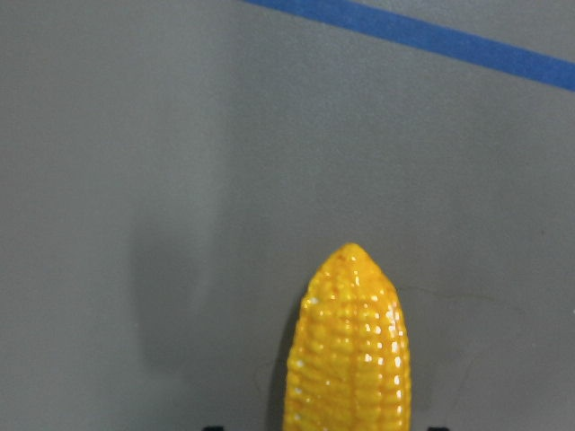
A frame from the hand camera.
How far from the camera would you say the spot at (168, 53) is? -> 6.2 in
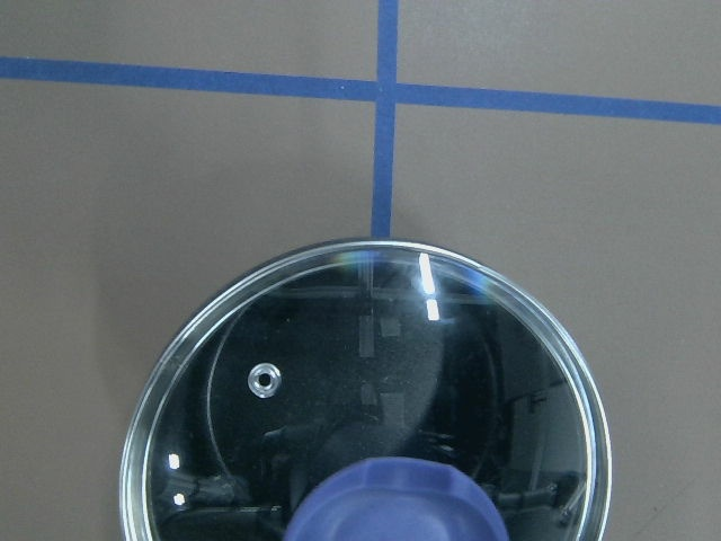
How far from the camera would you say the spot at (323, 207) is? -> 10.4 in
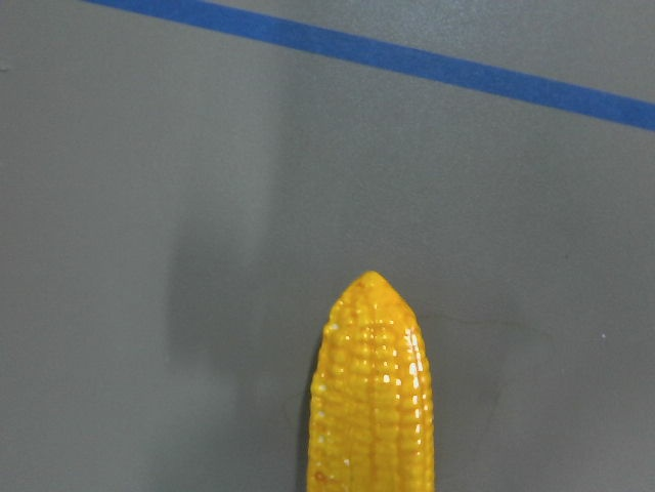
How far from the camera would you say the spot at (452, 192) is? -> 7.3 in
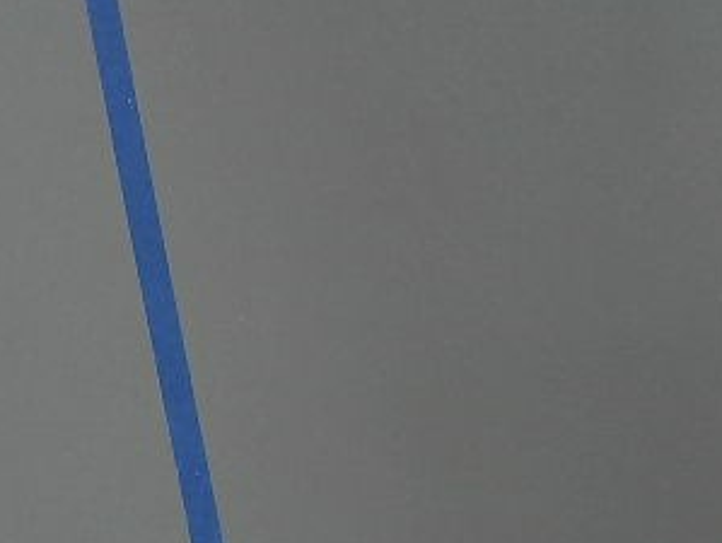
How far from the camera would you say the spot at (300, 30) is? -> 13.9 in
